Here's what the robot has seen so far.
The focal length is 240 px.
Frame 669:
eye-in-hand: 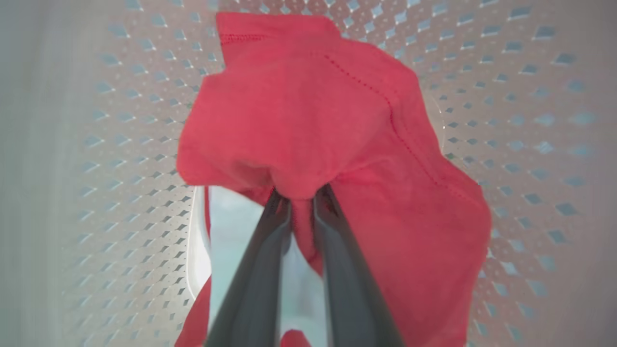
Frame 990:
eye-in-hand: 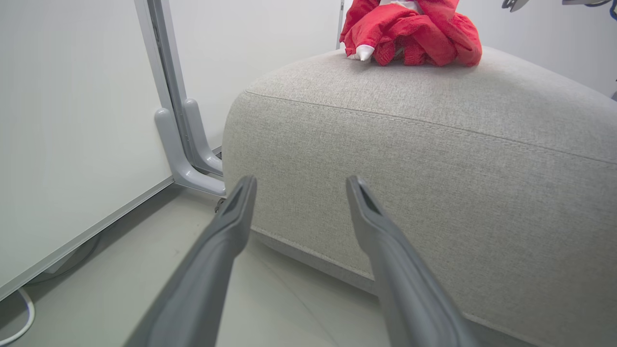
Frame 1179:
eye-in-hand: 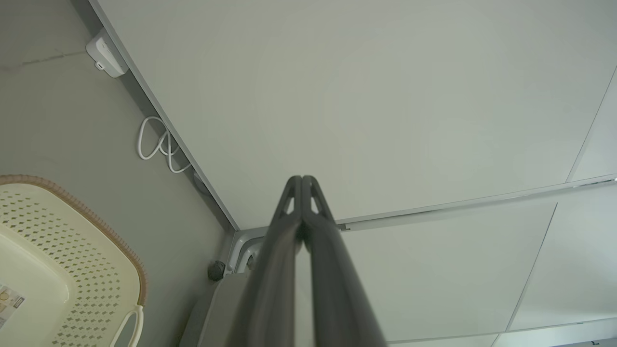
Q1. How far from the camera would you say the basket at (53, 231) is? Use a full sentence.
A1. Measured from the camera, the basket at (53, 231) is 0.355 meters away.

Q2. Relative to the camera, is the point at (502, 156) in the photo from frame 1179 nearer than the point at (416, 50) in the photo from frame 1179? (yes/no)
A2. No.

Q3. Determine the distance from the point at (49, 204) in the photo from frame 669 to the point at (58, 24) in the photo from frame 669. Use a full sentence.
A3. A straight line from the point at (49, 204) in the photo from frame 669 to the point at (58, 24) in the photo from frame 669 would be 0.080 meters long.

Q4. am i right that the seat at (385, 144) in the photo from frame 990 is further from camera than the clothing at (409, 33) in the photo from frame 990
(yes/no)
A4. No.

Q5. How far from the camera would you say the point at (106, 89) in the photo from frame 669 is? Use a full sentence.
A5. The z-distance from the camera to the point at (106, 89) in the photo from frame 669 is 0.114 meters.

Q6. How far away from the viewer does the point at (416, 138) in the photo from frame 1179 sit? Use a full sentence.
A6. Along the camera's viewing axis, the point at (416, 138) in the photo from frame 1179 is 0.683 meters out.

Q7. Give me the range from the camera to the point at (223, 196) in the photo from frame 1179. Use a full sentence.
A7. The distance from the camera to the point at (223, 196) in the photo from frame 1179 is 0.840 meters.

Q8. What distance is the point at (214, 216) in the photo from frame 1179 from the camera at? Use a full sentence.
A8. The point at (214, 216) in the photo from frame 1179 is at a depth of 0.918 meters.

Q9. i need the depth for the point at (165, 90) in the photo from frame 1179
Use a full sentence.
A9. The point at (165, 90) in the photo from frame 1179 lies at roughly 0.623 meters from the camera.

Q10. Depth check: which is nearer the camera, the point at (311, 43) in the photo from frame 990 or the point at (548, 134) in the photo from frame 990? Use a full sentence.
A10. Weighing the point at (311, 43) in the photo from frame 990 against the point at (548, 134) in the photo from frame 990 for camera distance, the nearer is the point at (548, 134) in the photo from frame 990.

